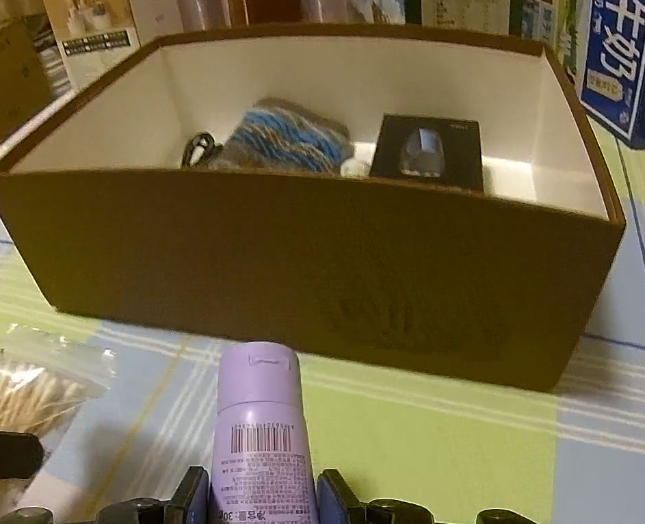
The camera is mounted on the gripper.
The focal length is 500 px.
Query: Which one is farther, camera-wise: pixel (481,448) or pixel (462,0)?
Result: Pixel (462,0).
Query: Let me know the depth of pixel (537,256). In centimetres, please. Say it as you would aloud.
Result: Twenty centimetres.
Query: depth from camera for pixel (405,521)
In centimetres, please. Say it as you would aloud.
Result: Eight centimetres.
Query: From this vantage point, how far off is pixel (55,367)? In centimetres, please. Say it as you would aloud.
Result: Eighteen centimetres.
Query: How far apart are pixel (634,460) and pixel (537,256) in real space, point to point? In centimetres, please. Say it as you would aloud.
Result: Thirteen centimetres.
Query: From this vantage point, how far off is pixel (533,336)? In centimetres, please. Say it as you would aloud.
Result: Twenty-three centimetres.
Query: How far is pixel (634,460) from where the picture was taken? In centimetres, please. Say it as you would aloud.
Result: Twenty-two centimetres.
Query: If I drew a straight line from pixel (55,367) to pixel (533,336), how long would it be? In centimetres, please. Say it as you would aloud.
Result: Twenty-two centimetres.
